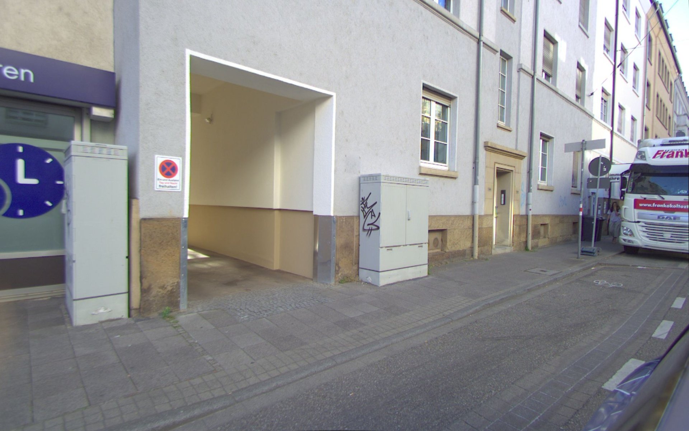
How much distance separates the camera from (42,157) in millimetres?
4652

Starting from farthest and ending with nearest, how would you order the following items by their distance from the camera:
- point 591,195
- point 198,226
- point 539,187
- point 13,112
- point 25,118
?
point 591,195, point 539,187, point 198,226, point 25,118, point 13,112

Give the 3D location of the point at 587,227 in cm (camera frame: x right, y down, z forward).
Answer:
(1059, 64, 1521)

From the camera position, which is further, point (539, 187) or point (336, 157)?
point (539, 187)

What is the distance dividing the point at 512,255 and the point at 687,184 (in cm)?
598

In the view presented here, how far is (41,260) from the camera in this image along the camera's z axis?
15.3 ft

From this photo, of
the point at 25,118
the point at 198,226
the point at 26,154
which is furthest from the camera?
the point at 198,226

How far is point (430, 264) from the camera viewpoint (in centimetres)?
720

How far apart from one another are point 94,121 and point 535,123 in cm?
1177

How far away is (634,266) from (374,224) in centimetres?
763

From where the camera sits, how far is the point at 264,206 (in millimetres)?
7530

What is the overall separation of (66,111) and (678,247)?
15043mm

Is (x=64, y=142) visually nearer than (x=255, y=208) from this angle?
Yes

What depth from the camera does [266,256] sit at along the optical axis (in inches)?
294

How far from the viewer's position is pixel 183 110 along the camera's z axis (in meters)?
4.36

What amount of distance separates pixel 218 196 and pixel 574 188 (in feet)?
45.2

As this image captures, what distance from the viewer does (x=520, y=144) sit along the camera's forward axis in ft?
35.6

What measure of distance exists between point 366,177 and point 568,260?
6.46 m

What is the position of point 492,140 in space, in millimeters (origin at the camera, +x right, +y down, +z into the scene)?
(4049, -1807, 9473)

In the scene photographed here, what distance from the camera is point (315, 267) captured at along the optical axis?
7.39m

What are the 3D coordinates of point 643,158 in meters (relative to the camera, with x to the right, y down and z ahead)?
(9.67, -1.61, 11.34)

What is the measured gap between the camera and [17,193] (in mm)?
4483

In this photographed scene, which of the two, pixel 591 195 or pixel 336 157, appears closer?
pixel 336 157
